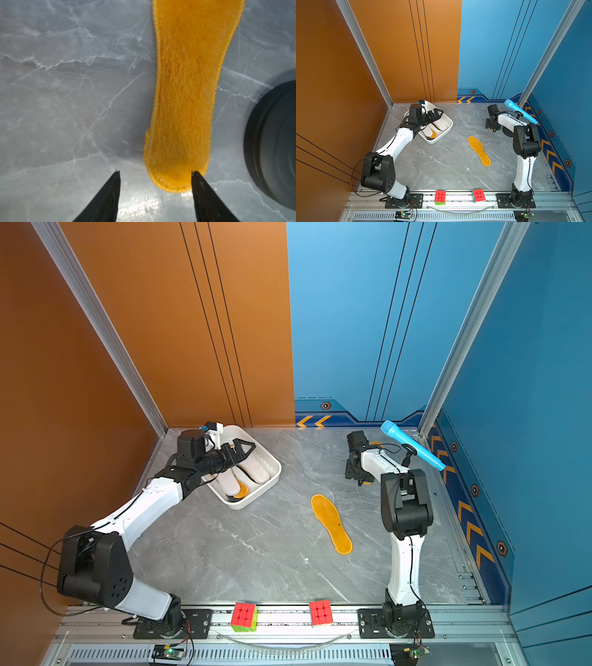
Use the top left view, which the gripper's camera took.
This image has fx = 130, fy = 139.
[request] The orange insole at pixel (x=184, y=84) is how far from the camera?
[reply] 10.7 centimeters
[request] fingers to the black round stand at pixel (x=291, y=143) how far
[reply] 12.1 centimeters
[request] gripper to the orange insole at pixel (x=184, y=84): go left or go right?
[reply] Right
